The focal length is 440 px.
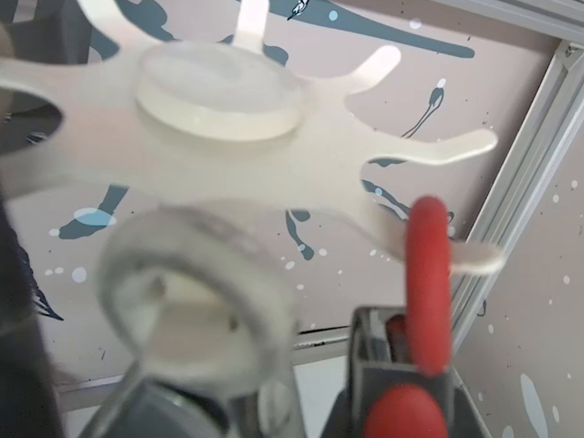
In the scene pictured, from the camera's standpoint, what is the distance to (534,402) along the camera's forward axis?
1.569 ft

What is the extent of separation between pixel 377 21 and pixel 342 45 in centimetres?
3.6

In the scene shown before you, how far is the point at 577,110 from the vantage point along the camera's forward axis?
388mm

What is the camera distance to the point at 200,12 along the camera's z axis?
335 mm

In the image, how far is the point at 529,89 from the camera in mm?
434

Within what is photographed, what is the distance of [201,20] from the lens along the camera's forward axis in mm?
339

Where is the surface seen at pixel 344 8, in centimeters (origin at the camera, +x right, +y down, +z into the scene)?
(4.3, -16.2, 34.7)

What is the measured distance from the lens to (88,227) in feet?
1.434

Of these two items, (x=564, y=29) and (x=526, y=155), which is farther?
(x=526, y=155)

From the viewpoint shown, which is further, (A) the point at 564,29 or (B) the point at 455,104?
(B) the point at 455,104

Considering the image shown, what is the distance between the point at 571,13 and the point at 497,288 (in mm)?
323

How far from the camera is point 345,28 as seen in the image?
359 mm

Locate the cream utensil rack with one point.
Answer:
[212, 97]

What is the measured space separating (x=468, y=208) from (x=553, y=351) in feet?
0.604

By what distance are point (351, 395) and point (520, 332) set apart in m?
0.503

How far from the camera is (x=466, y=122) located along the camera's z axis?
1.477 feet

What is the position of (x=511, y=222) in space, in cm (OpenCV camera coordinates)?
(26.0, 0.6, 48.5)
